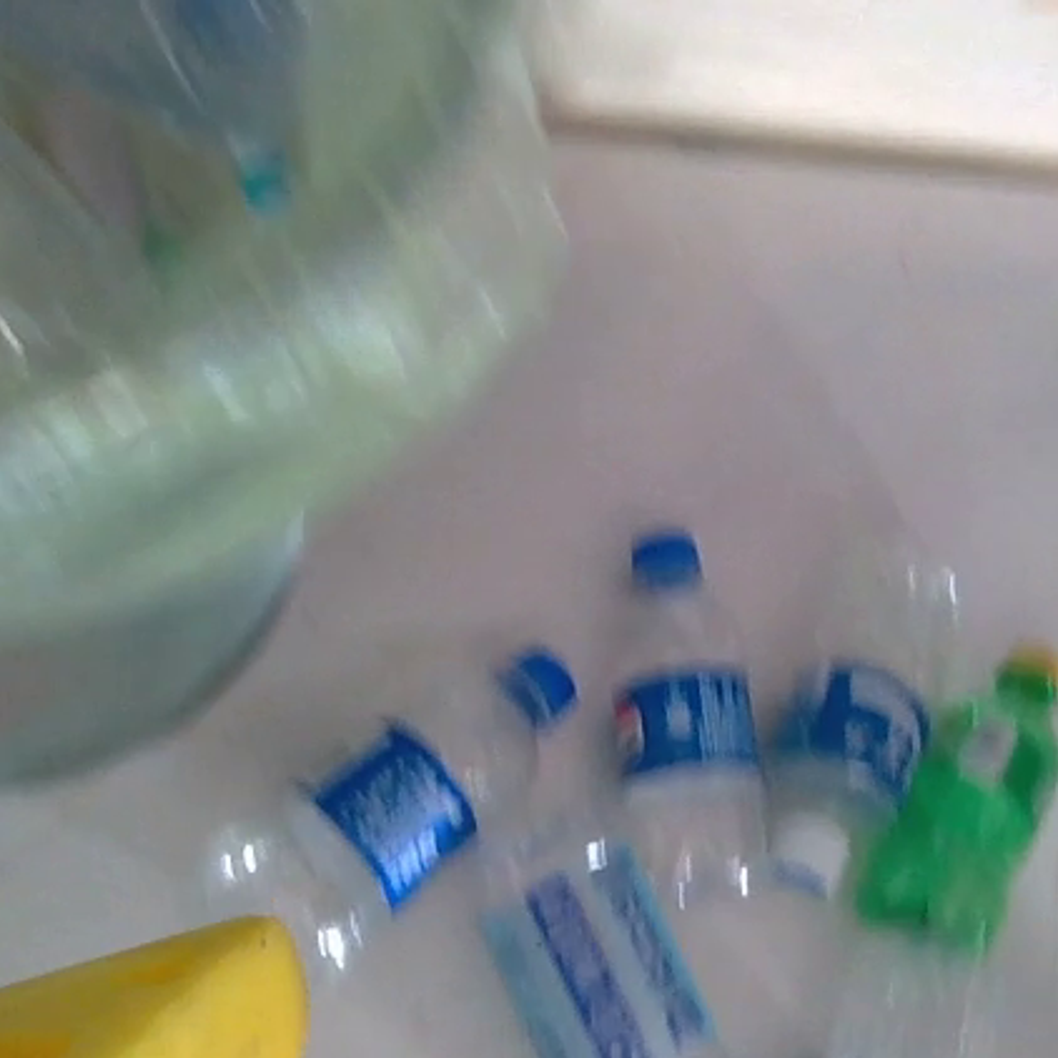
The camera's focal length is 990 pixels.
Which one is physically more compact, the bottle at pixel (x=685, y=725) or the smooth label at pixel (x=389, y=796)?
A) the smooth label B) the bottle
A
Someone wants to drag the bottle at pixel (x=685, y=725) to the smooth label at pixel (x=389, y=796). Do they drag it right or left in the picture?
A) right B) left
B
